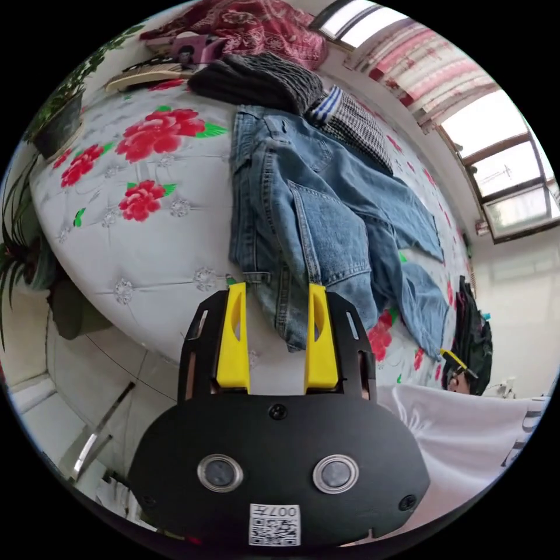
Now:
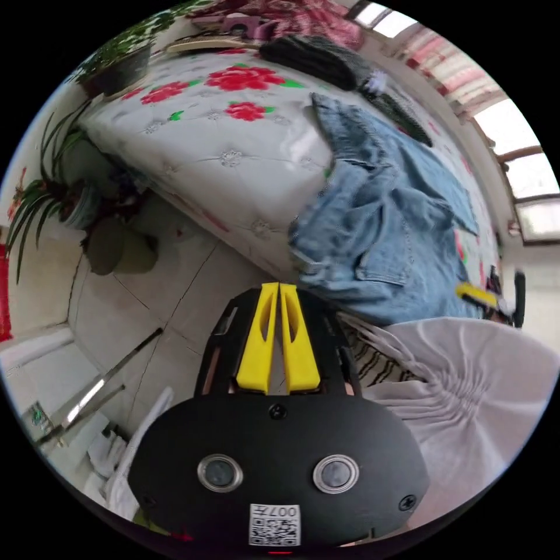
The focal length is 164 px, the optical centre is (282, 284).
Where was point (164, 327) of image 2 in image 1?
[135, 381]
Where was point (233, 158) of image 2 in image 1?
[124, 292]
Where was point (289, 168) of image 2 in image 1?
[180, 295]
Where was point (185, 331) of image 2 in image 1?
[156, 383]
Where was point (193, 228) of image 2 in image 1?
hidden
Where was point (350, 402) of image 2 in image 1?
on the gripper
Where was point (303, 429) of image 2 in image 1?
on the gripper
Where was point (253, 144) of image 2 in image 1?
[140, 265]
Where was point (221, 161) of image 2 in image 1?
[115, 296]
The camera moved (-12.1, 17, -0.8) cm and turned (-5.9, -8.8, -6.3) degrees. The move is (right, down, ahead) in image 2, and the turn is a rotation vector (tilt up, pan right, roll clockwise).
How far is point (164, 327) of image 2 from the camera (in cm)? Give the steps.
In image 1: (135, 381)
Lens distortion: too large to triangulate
Depth by eye ≈ 95.7 cm
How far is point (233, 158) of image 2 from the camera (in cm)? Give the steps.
In image 1: (124, 292)
Lens distortion: too large to triangulate
Depth by eye ≈ 21.3 cm
